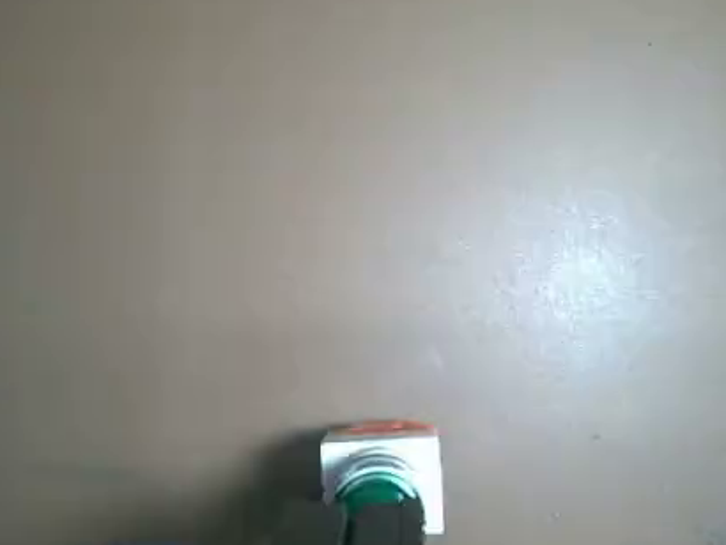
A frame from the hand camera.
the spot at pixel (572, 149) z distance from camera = 9.9 in
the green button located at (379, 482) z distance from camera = 7.1 in
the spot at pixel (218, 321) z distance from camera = 10.1 in
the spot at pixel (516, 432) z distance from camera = 9.8 in
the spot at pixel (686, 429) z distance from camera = 9.7 in
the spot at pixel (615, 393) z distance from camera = 9.8 in
